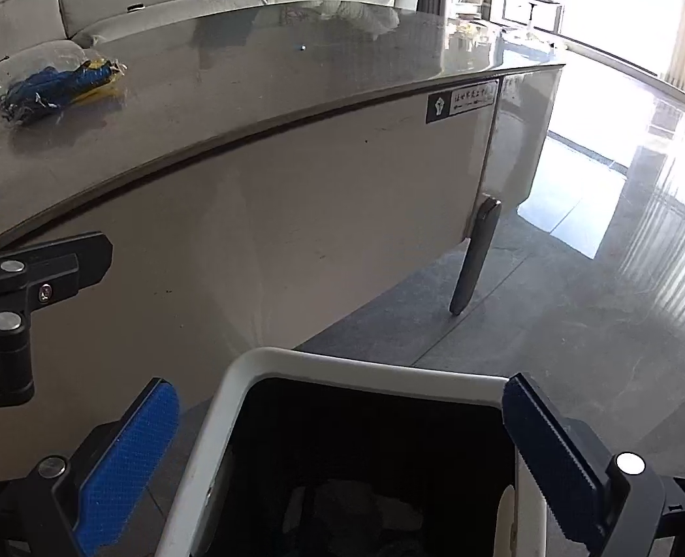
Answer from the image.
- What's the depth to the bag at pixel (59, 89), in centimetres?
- That's 27.6 cm.
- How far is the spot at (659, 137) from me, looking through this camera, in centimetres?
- It's about 151.9 cm away.
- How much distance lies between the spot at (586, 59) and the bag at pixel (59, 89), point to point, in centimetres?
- They're about 397.8 cm apart.
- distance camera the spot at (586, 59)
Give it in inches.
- About 109.1 in from the camera.
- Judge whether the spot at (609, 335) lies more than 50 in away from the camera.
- no
